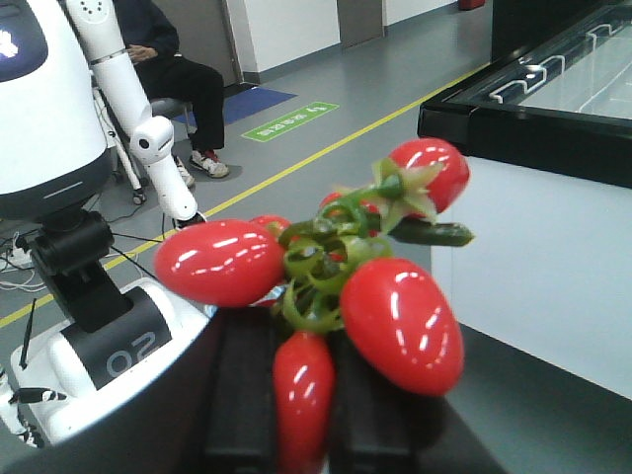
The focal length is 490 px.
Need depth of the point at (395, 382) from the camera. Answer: roughly 8.3 centimeters
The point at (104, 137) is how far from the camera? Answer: roughly 100.2 centimeters
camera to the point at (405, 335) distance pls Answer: roughly 8.1 centimeters
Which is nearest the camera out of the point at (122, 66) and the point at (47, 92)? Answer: the point at (47, 92)
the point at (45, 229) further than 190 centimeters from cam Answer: no
